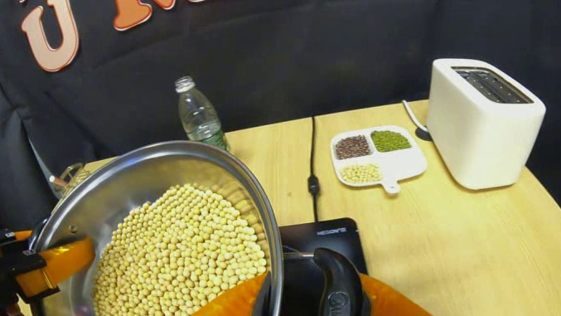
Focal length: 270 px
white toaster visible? Yes.
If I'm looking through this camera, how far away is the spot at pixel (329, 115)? Roughly 603 mm.
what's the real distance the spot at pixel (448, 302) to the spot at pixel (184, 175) Roughly 323 mm.
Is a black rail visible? No.
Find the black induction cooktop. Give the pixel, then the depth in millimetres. (325, 239), 283 mm
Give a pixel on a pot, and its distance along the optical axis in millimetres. (103, 205), 236 mm
